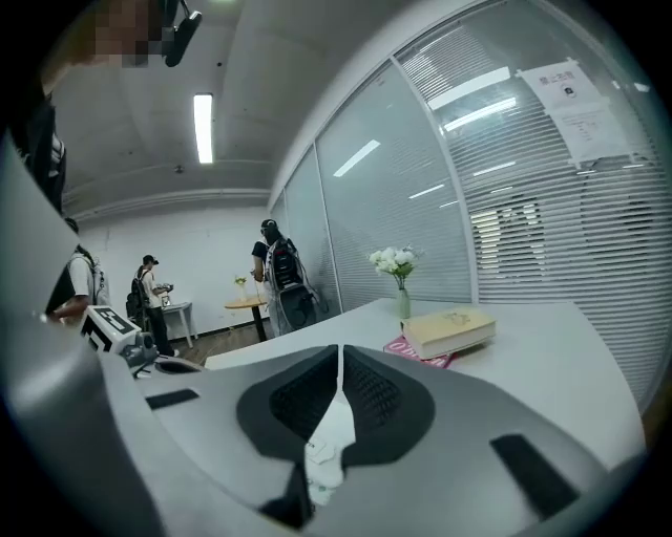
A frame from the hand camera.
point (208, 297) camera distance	268 cm.
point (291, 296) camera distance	143 cm.
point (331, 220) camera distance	145 cm.
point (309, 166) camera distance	166 cm.
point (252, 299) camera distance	189 cm.
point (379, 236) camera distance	102 cm.
